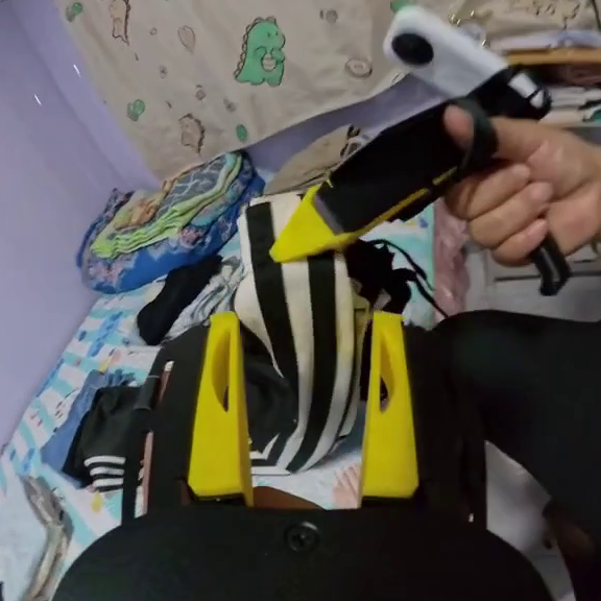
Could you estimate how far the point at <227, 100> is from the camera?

Approx. 1.073 m

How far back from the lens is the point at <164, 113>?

Approx. 1.209 m

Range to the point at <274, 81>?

Approx. 0.969 m

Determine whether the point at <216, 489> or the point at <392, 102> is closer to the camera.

The point at <216, 489>

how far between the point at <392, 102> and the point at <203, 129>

Approx. 0.860 m

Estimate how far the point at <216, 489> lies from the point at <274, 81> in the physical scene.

Approx. 1.283 m

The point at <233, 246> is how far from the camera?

Approx. 1.161 m

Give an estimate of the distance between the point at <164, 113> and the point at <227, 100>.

Approx. 0.401 m

